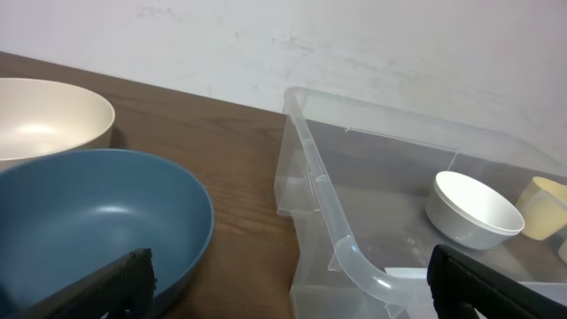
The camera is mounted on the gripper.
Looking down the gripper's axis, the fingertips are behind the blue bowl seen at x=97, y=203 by one hundred fifty-eight millimetres.
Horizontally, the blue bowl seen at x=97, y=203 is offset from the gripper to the left.
